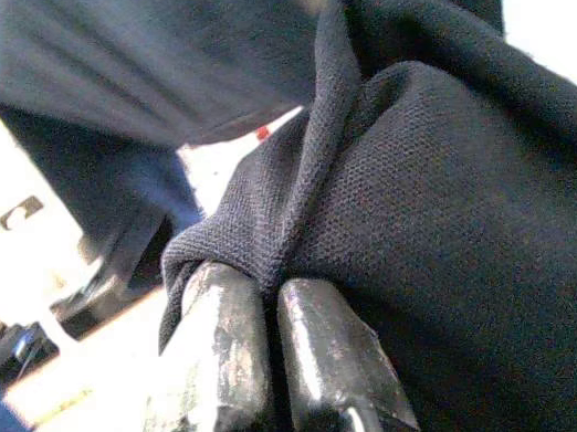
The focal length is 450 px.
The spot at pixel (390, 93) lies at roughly 96 millimeters from the camera.
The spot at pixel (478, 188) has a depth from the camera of 83 millimeters.
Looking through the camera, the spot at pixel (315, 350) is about 62 millimeters away.
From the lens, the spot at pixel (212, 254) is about 88 millimeters away.
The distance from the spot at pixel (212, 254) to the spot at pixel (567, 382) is 70 millimeters.
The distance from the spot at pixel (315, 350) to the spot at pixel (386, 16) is 79 millimeters.
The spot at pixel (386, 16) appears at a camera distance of 103 millimeters.
